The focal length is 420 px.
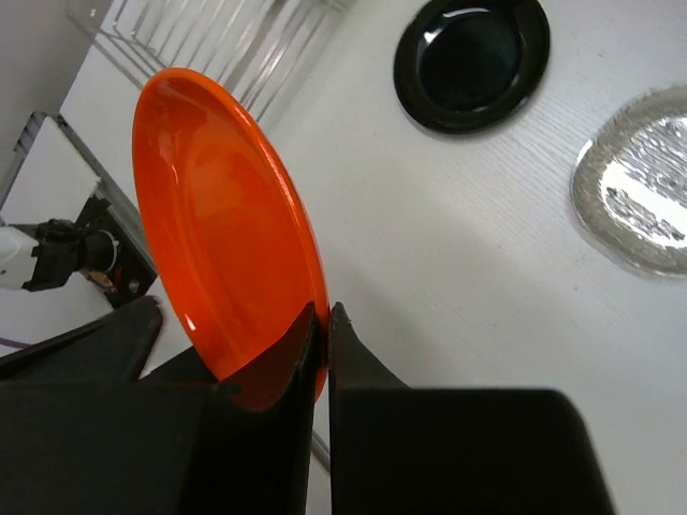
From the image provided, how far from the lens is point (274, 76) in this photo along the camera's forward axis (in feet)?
1.74

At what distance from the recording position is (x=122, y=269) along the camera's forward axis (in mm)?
632

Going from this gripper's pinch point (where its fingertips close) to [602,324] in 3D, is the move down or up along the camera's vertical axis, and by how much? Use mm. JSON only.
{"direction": "down", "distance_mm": 38}

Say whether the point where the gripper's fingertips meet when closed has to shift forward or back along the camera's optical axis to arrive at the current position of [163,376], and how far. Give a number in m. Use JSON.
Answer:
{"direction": "forward", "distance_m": 0.077}

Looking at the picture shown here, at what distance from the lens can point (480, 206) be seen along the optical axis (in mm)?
419

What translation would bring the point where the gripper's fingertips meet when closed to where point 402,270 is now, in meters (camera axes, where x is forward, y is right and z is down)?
(0.304, 0.069, -0.009)

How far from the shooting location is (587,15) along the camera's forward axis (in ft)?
1.24

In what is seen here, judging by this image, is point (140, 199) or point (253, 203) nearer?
point (253, 203)

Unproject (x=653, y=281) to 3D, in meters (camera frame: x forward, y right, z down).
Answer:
(0.355, 0.265, 0.015)

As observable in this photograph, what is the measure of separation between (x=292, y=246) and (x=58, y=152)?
2.406ft

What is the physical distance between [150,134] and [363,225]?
29.7 centimetres

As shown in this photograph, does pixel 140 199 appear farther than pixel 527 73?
No

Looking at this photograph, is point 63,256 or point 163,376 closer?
point 163,376

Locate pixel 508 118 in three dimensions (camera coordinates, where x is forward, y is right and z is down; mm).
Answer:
(408, 161, -142)

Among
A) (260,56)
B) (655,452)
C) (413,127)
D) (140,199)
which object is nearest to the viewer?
(140,199)

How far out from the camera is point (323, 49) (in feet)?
1.64

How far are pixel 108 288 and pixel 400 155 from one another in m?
0.49

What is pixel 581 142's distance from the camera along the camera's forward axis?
38.0cm

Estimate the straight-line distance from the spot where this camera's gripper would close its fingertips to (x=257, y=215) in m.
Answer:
0.06

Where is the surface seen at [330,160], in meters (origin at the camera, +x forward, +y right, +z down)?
(0.493, -0.016, -0.121)

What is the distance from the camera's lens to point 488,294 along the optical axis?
414mm

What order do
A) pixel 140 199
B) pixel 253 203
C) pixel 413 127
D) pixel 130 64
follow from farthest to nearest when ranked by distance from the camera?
pixel 130 64, pixel 413 127, pixel 140 199, pixel 253 203

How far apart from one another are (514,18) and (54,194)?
74.2cm

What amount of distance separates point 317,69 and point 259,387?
0.50 m

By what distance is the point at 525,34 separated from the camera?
390 millimetres

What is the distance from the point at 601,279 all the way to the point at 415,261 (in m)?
0.17

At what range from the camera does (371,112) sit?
0.47 meters
